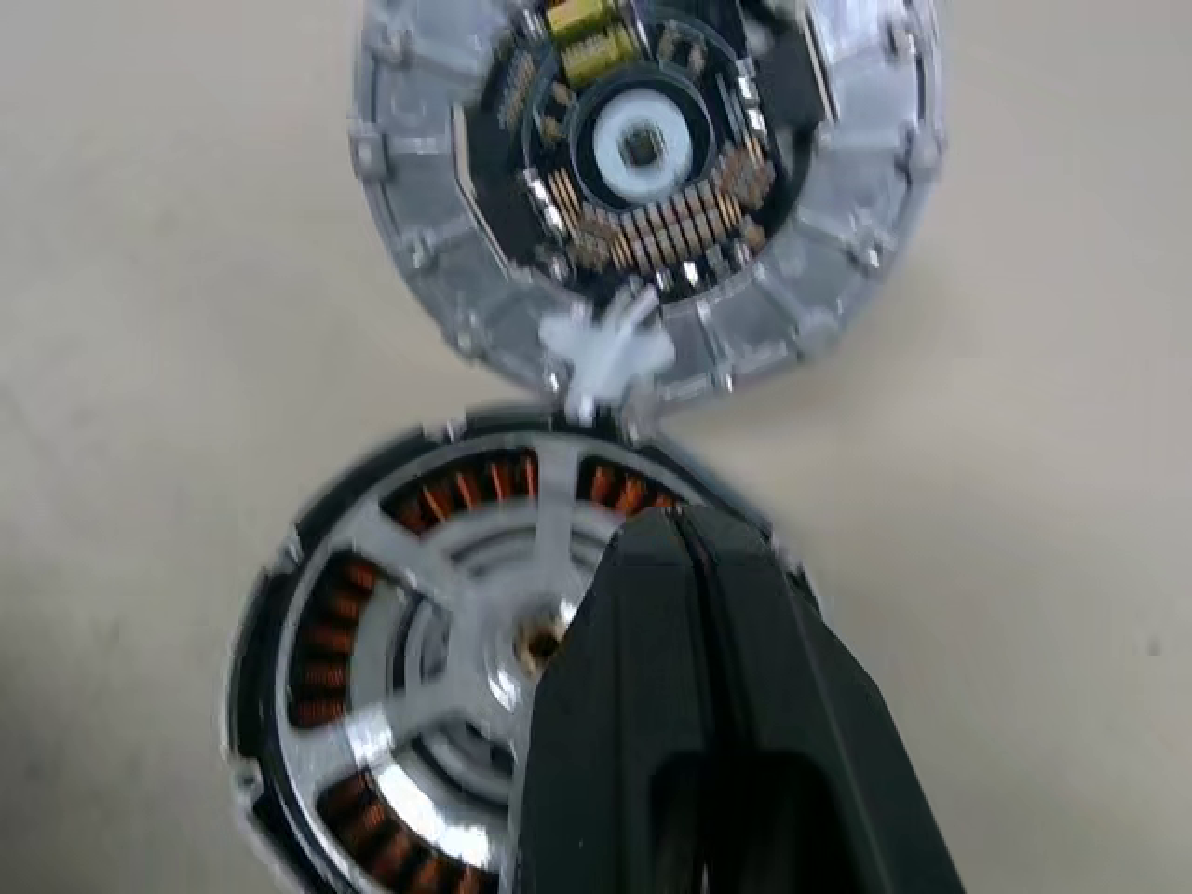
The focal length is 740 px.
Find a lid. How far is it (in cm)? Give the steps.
Position in the image: (565, 157)
Opposite edges: (371, 204), (919, 204)
Span in pixels = 919 - 371 = 548 px
True span ≈ 9.3 cm
Depth = focal length · true span / span in pixels = 740 · 9.3 / 548 = 12.6 cm
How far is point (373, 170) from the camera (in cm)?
12.3
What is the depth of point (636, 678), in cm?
6.1
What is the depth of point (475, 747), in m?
0.107
